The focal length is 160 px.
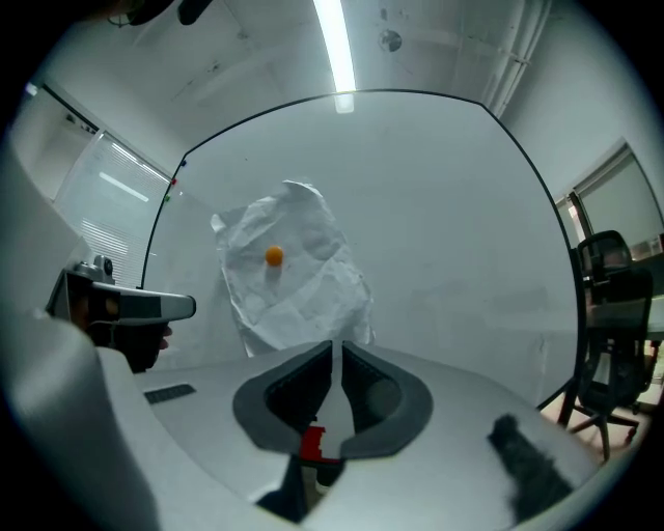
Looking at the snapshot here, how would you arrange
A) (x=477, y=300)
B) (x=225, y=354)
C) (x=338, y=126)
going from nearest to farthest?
(x=477, y=300) → (x=225, y=354) → (x=338, y=126)

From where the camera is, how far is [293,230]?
23.9 cm

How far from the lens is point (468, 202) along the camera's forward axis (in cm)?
20.5

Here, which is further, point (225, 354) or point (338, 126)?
point (338, 126)

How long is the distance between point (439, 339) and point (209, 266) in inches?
15.81

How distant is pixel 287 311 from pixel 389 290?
0.462ft

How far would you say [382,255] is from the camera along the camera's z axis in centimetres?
20.9

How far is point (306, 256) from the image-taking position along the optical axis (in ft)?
0.741

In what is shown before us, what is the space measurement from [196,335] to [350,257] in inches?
12.76

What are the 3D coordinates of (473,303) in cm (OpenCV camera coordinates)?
(19.4, 5.4, 17.2)

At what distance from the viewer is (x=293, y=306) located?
21.0 cm

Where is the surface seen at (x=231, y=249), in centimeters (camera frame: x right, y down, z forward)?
(-17.8, -2.7, 24.5)

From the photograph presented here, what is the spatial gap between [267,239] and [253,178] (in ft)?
0.534

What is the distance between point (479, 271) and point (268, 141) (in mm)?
518

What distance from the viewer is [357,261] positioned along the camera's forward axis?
212 mm

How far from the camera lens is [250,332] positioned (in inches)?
8.27

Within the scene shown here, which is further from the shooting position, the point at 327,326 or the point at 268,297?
the point at 268,297

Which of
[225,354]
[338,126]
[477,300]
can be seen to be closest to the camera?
[477,300]

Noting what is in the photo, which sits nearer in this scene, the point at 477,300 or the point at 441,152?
the point at 477,300

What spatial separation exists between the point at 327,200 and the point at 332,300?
15.7cm

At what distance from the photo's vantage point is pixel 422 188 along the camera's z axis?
224 millimetres

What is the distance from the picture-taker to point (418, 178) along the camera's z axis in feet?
0.750

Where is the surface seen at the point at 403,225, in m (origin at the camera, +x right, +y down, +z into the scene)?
(0.101, -0.057, 0.214)
